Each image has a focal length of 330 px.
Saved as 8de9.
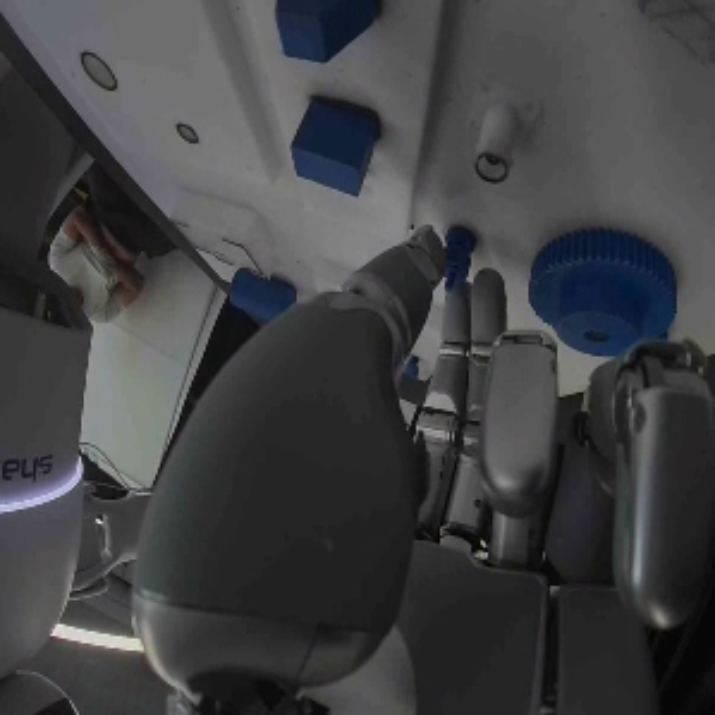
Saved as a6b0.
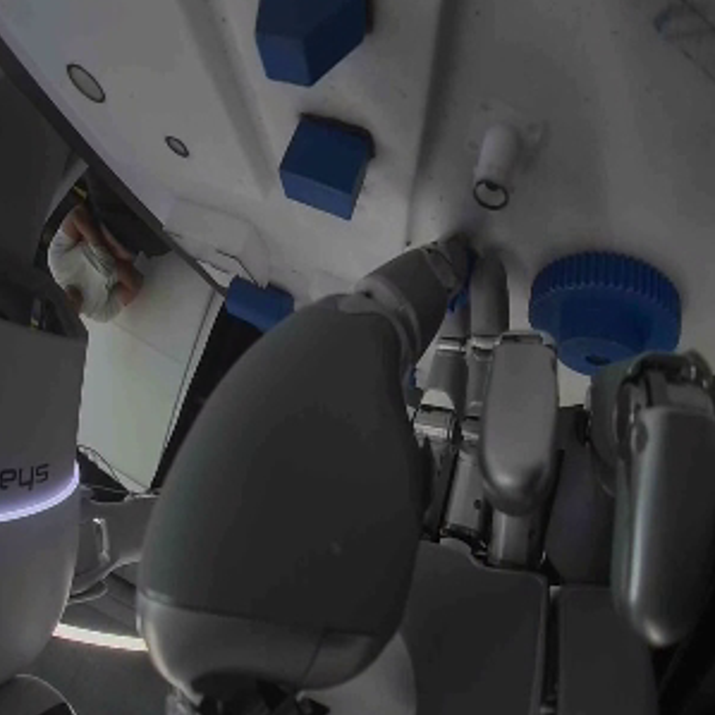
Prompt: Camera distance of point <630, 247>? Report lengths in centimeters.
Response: 7.3 cm

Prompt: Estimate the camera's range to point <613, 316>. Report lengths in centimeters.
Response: 8.2 cm

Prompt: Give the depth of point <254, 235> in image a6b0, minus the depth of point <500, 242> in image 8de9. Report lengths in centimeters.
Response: 7.0 cm

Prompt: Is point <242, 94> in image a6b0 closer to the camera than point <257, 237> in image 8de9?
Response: yes

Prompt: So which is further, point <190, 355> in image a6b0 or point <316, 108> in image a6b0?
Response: point <190, 355> in image a6b0

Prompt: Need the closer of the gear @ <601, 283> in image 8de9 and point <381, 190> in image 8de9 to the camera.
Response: the gear @ <601, 283> in image 8de9

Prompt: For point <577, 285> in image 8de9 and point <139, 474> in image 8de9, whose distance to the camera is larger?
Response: point <139, 474> in image 8de9

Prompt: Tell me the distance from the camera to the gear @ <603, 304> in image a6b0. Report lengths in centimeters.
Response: 8.3 cm

